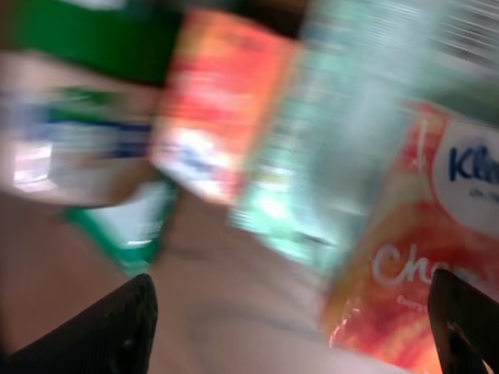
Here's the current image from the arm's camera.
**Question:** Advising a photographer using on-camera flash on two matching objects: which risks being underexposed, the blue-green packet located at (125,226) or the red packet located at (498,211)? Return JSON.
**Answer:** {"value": "the blue-green packet"}

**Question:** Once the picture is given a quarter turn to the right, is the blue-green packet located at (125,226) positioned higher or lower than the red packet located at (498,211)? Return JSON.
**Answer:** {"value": "higher"}

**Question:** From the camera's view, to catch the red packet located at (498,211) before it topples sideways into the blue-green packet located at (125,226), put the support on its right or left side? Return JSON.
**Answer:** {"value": "left"}

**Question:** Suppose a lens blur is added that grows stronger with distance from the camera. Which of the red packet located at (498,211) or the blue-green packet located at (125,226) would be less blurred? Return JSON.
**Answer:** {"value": "the red packet"}

